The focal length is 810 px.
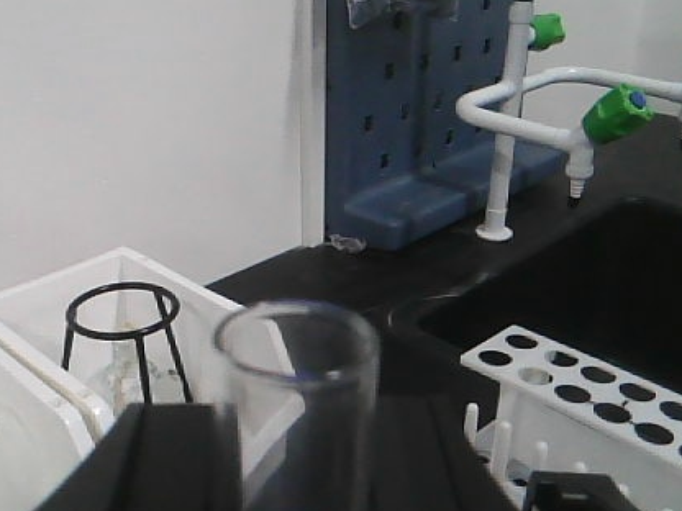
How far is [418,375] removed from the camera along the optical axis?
74.6cm

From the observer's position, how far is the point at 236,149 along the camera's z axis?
871mm

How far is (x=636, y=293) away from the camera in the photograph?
1177 mm

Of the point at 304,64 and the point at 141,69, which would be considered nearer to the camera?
the point at 141,69

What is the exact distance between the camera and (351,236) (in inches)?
38.39

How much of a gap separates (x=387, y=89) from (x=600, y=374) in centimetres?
50.2

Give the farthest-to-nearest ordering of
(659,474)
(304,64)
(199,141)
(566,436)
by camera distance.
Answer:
1. (304,64)
2. (199,141)
3. (566,436)
4. (659,474)

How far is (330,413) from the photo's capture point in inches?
3.71

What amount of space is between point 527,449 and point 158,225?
0.434 m

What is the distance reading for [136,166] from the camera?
782 mm

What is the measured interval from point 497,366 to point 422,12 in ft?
1.558

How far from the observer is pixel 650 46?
154.8 cm

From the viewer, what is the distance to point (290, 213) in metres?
0.969

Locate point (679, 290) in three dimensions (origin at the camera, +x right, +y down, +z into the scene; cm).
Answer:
(45.3, 4.7, 113.2)

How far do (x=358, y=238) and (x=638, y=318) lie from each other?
0.463 meters

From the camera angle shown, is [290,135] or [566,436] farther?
[290,135]

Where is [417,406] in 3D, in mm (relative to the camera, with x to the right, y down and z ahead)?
(11, 21, 116)

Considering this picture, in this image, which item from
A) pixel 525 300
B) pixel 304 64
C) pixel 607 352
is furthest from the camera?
pixel 607 352

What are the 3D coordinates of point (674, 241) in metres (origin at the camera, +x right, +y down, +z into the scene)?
(0.444, -0.019, 1.126)

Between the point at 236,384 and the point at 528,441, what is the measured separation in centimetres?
51.3

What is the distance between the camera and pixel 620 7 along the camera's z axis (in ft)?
4.816

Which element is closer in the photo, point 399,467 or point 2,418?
point 399,467

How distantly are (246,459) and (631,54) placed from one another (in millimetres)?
1617
